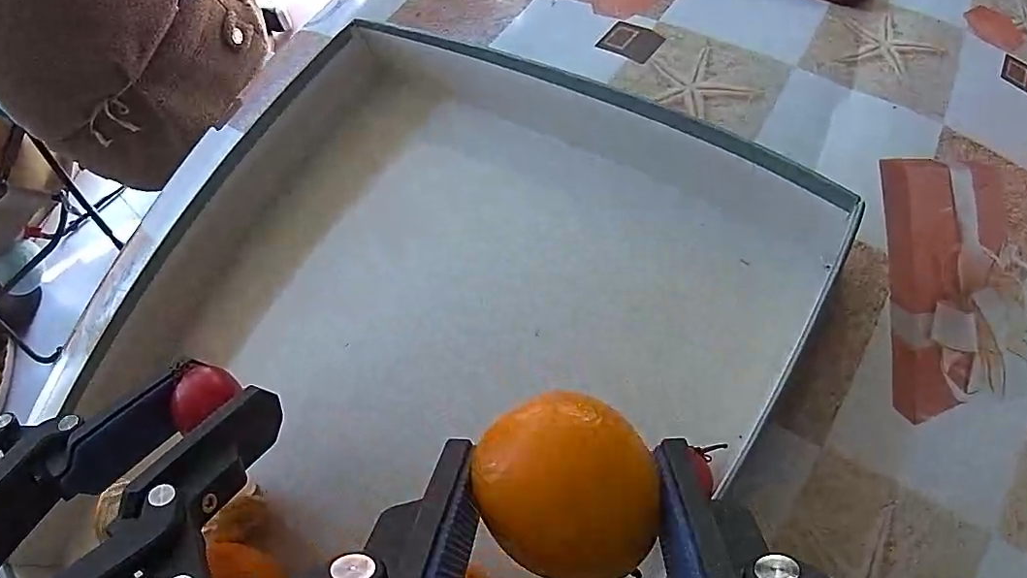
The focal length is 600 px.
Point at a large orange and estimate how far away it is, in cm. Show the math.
Location: (565, 489)
Edge pixels: (490, 532), (650, 452)
Apparent span = √((650 − 490)² + (532 − 452)²) = 179 px
Physical span ≈ 3.3 cm
Distance = focal length × physical span / apparent span = 600 × 3.3 / 179 = 11.1 cm
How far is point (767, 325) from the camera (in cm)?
16.8
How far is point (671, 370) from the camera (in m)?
0.169
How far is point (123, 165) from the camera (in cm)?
67.8
